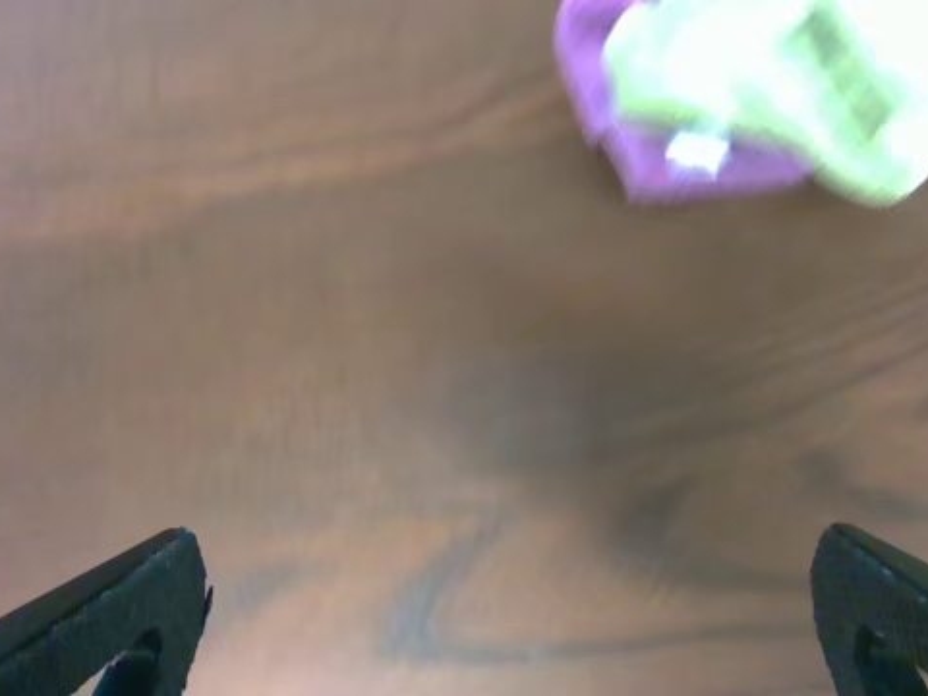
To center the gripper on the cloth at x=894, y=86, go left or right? It's right for the cloth at x=894, y=86.
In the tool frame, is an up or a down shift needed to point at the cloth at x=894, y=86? It's up in the gripper's frame.
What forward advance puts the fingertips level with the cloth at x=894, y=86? Roughly 20.5 centimeters.
